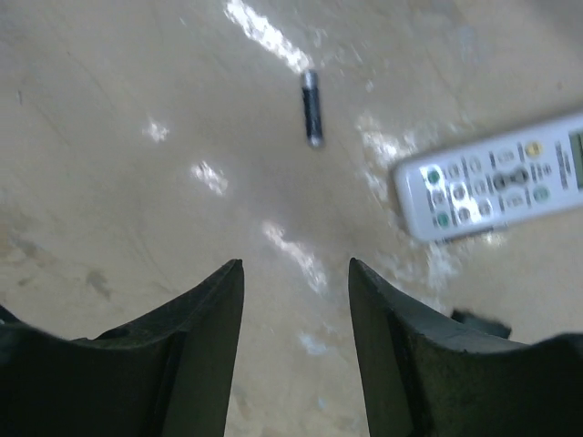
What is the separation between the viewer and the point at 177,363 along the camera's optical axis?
0.218 ft

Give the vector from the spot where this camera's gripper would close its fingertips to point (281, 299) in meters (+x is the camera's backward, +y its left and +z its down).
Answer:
(-0.096, 0.011, 0.033)

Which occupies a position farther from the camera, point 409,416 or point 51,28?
point 51,28

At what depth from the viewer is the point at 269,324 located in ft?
0.821

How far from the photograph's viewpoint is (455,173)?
0.194 meters

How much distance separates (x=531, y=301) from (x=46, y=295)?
33.9 centimetres

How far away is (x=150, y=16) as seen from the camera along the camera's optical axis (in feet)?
0.707

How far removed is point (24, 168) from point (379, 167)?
0.241 metres

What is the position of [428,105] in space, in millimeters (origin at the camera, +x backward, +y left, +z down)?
(-209, -76, -70)

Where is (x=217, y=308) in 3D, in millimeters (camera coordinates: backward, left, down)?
(-98, 22, 23)

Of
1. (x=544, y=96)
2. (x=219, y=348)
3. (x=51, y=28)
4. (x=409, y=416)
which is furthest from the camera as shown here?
(x=51, y=28)

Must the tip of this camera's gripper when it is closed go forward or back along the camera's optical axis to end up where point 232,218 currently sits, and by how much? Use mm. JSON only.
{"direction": "forward", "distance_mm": 87}

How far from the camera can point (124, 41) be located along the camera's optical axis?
22.0 cm

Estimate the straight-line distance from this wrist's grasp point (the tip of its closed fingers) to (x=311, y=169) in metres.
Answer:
0.092

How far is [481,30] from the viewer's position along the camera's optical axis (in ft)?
0.650

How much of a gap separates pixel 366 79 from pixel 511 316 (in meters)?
0.176

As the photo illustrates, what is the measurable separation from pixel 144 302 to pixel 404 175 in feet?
0.650

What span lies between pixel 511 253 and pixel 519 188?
4.9 centimetres

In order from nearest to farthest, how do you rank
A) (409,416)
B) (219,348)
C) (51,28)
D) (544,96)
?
(409,416) < (219,348) < (544,96) < (51,28)

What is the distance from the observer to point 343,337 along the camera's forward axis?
9.69 inches

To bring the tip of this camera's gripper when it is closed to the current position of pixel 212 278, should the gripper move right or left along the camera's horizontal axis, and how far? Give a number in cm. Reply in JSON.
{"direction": "left", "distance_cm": 2.7}

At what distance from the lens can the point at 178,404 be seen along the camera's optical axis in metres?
0.068

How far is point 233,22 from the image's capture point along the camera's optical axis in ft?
0.693

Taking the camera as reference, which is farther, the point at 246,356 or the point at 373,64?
the point at 246,356

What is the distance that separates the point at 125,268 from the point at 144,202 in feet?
0.167

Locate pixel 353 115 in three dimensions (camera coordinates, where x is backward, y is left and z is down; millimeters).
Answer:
(-215, -33, -65)
